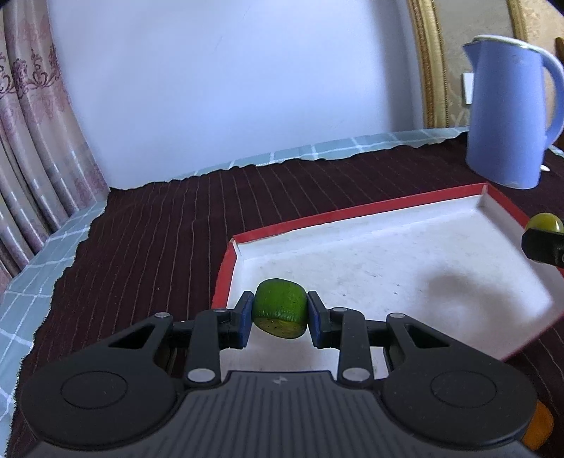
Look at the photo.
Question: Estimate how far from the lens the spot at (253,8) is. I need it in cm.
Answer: 54.8 centimetres.

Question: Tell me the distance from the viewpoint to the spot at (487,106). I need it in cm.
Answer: 27.0 centimetres.

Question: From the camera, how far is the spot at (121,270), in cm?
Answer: 33.2 centimetres.

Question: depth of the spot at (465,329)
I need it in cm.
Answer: 16.4 centimetres.

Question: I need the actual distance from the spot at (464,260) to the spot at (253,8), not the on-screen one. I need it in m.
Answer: 0.795 metres.

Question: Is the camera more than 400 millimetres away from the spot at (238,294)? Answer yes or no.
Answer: No.

